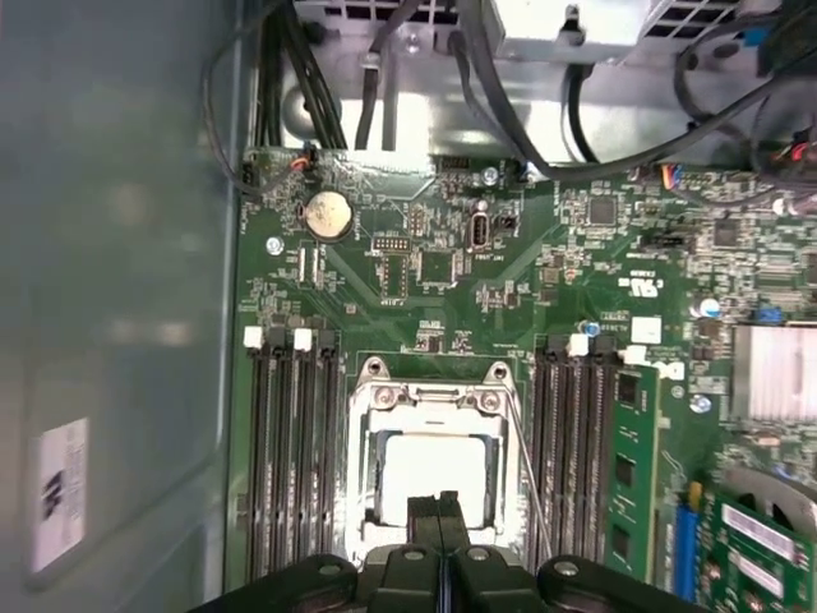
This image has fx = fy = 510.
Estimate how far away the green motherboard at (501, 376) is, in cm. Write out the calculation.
True span ≈ 22.7 cm
Edges: (234, 368), (746, 384)
Span in the image = √((746 − 234)² + (384 − 368)²) = 512 px
Distance = focal length × true span / span in the image = 510 × 22.7 / 512 = 22.6 cm
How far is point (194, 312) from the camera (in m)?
0.19
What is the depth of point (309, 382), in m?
0.22
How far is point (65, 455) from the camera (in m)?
0.11
